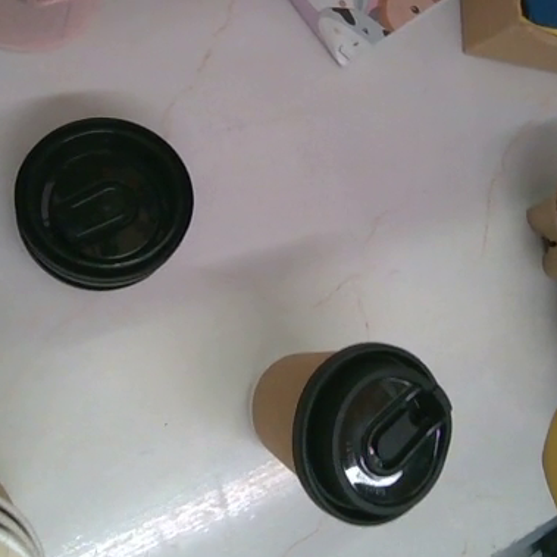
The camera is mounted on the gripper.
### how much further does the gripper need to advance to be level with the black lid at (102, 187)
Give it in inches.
about 8in

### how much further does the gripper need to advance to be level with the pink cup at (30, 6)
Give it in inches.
about 9in

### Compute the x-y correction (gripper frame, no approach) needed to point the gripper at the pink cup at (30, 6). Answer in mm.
left 108mm, up 45mm

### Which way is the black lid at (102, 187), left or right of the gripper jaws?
left

